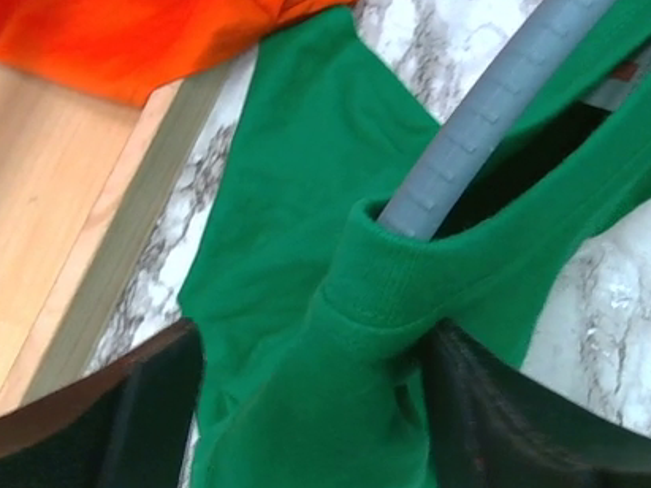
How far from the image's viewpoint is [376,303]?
0.122 meters

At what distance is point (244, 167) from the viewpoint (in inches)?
16.71

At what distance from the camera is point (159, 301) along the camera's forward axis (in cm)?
42.2

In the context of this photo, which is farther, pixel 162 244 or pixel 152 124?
pixel 162 244

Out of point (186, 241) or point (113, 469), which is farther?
point (186, 241)

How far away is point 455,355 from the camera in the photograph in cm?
11.4

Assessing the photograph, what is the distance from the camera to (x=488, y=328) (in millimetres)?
155

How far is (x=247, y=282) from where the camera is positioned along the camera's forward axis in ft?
1.303

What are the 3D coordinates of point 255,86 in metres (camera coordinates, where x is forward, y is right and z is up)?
(0.437, -0.049, 0.110)

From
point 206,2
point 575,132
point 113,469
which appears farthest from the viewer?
point 206,2

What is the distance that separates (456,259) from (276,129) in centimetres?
32.8

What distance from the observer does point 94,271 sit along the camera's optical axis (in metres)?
0.388

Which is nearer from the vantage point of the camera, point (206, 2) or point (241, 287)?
point (241, 287)

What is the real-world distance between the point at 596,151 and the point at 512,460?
8.4 cm

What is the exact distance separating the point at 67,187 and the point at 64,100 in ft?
0.238

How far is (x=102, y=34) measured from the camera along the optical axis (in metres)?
0.454

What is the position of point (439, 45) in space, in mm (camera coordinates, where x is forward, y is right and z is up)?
(454, 84, 145)

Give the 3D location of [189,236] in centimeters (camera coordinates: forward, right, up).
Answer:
(43.3, -9.4, 0.5)

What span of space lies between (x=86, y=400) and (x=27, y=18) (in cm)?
46.5

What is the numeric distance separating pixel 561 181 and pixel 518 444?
0.238 ft

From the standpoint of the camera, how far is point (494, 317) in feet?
0.501

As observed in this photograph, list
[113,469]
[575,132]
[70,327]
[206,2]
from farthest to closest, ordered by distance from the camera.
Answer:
[206,2] → [70,327] → [575,132] → [113,469]

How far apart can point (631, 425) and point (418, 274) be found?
0.312m
